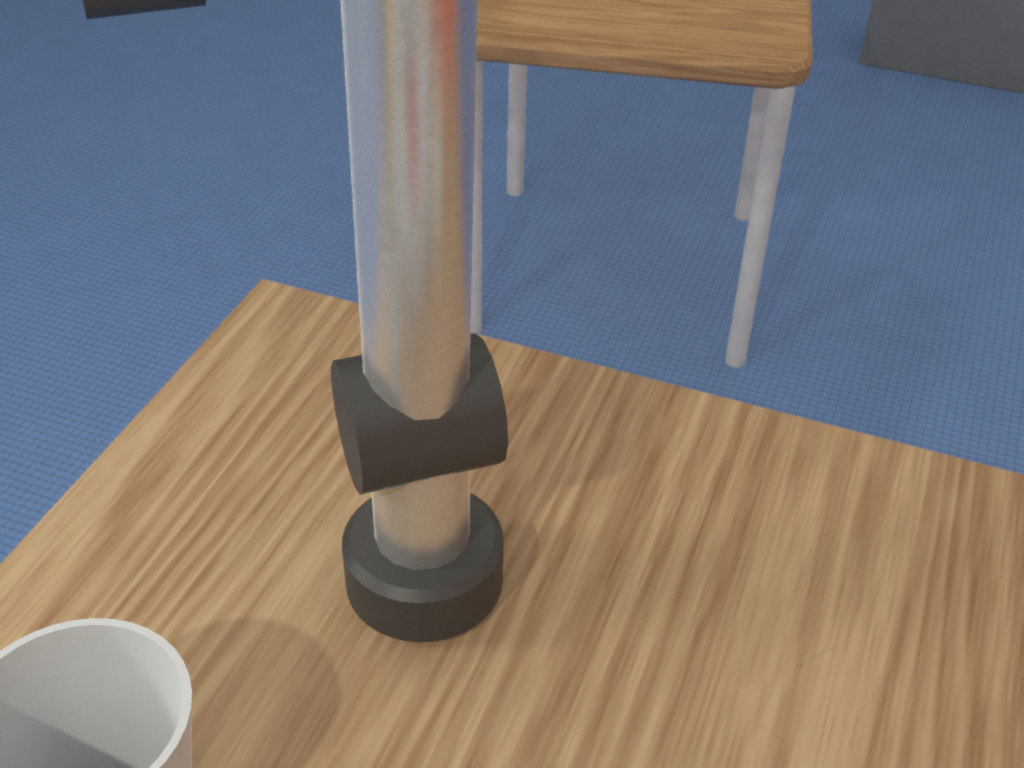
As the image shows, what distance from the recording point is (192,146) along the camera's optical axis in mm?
2199

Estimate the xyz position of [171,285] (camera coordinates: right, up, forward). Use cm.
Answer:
(-51.2, 14.8, 189.1)

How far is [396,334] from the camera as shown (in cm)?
45.7

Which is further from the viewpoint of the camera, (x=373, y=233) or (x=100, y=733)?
(x=100, y=733)

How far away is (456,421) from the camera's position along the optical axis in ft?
1.612

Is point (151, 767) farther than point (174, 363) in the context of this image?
No

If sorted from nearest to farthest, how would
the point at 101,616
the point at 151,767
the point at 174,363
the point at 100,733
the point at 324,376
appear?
the point at 151,767
the point at 100,733
the point at 101,616
the point at 324,376
the point at 174,363

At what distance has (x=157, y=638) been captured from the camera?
454 millimetres

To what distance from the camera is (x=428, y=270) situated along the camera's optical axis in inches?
17.19

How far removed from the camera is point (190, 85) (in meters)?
2.368

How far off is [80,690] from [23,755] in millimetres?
30

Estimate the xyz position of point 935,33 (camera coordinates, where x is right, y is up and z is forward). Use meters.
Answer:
(0.806, 0.667, 2.392)

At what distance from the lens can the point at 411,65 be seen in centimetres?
38.0

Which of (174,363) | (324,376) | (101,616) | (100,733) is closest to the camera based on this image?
(100,733)

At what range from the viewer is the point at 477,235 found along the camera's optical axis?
170.4 centimetres

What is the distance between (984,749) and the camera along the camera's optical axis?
0.524 meters

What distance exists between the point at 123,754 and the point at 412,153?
267mm

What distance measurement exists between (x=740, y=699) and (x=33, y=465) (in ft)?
4.171

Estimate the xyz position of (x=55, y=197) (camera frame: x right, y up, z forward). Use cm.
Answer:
(-75.1, 30.7, 206.8)

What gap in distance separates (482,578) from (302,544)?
0.104 meters

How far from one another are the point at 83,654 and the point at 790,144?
6.457 ft

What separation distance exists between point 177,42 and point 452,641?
2.193 m
